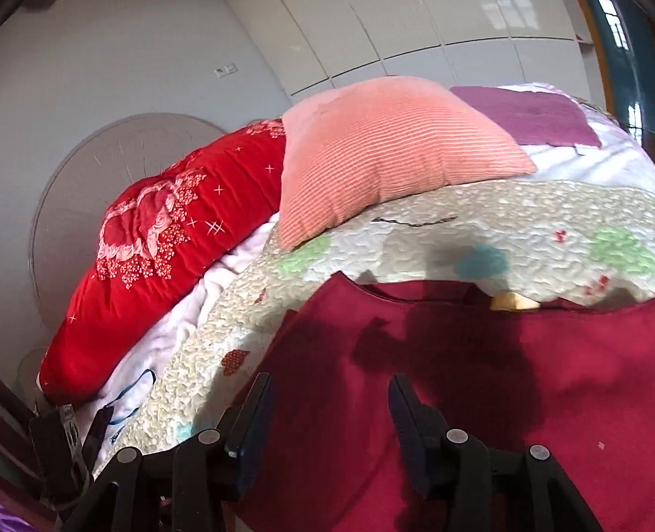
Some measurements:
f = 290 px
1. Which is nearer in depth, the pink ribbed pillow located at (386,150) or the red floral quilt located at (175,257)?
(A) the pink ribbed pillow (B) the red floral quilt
(A)
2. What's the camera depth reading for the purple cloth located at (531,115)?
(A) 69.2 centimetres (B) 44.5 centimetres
(B)
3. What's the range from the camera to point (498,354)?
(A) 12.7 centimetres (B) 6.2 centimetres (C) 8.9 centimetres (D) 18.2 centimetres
(D)
